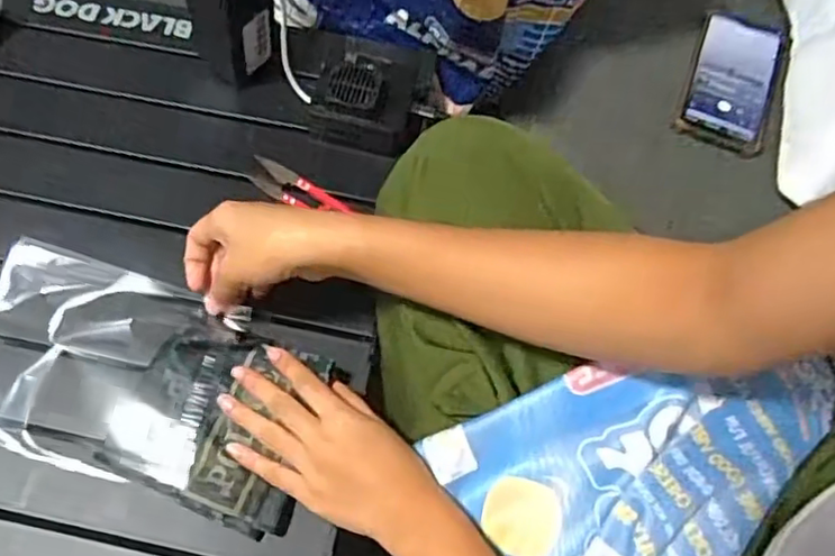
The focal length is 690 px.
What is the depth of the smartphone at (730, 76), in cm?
65.4
